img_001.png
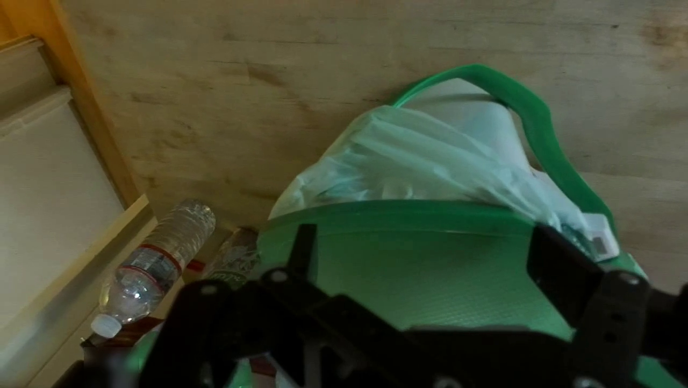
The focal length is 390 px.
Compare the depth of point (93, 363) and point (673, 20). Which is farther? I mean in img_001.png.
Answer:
Looks like point (93, 363).
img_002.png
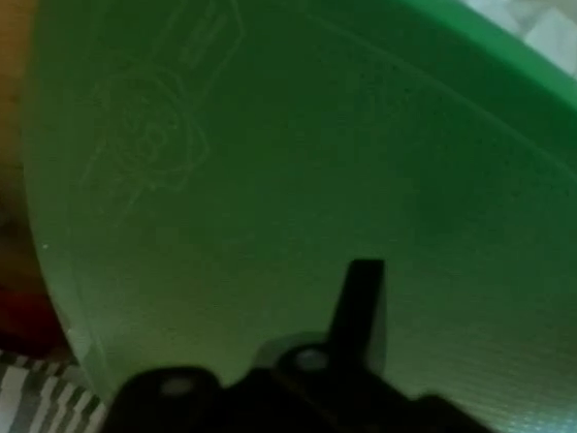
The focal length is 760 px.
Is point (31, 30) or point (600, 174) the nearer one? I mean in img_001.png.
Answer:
Point (600, 174) is nearer.
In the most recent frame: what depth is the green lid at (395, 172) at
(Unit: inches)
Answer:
Close to 6.1 inches.
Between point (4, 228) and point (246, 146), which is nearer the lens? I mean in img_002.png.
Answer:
That would be point (246, 146).
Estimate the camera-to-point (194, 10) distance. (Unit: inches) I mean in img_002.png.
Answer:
I'd say 6.3 inches.
